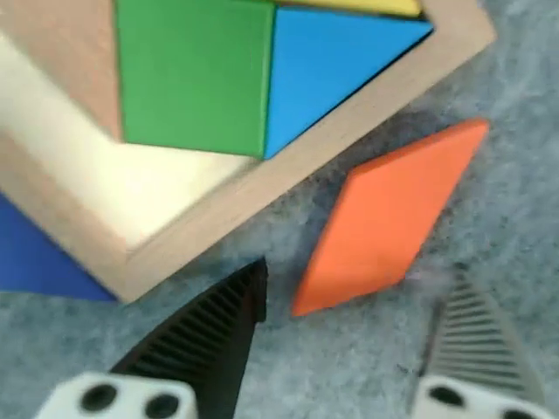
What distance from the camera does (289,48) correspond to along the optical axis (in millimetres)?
93

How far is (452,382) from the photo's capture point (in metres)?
0.073

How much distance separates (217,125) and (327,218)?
43mm

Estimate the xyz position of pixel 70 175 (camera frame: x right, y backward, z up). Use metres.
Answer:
(-0.060, -0.114, 0.011)

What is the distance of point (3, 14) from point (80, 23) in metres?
0.019

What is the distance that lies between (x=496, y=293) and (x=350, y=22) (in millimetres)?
95

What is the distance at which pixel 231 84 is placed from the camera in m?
0.095

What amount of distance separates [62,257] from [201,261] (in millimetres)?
42

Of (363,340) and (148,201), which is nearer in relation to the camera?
(148,201)

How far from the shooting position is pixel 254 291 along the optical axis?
0.392 feet

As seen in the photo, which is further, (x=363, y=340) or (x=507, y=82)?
(x=363, y=340)

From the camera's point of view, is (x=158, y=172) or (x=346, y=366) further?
(x=346, y=366)

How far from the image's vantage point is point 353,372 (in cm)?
14.2

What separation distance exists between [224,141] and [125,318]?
7.8 centimetres

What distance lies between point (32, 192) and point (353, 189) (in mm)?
89

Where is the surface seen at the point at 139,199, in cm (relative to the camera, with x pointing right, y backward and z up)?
(-4.1, -11.6, 0.4)

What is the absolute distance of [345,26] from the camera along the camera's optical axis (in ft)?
0.296

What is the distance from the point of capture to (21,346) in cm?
14.6

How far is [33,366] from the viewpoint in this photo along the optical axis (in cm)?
15.0

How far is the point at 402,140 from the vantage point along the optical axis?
0.109m

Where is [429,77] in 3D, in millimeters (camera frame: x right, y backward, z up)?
(36, -94, 32)
